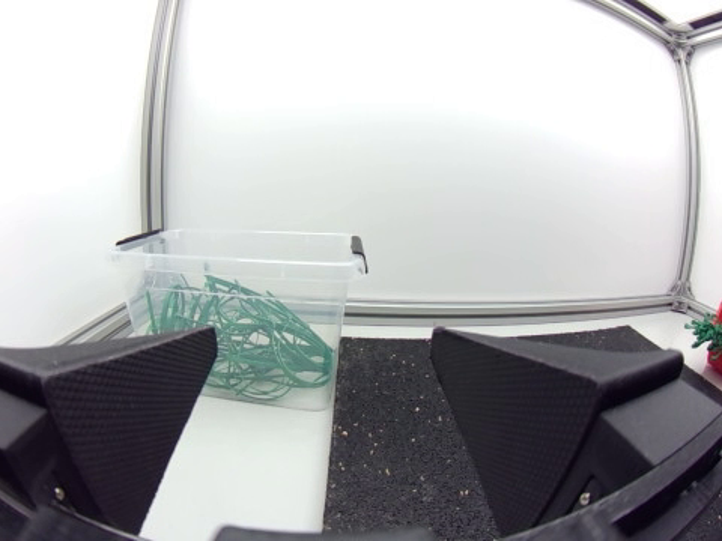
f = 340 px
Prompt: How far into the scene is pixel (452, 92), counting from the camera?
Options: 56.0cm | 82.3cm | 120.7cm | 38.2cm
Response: 56.0cm

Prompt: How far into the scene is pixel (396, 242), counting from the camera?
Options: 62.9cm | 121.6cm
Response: 62.9cm

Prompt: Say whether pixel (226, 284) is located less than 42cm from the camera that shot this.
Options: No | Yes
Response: Yes

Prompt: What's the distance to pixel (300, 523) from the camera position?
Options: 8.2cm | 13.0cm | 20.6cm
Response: 20.6cm

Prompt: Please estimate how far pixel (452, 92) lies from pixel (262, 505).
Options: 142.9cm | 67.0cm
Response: 67.0cm

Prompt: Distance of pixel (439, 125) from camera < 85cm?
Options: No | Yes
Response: Yes

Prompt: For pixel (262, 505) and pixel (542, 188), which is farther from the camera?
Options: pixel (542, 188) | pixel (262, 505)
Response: pixel (542, 188)

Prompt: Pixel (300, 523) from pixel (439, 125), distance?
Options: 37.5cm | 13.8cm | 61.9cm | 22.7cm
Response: 61.9cm

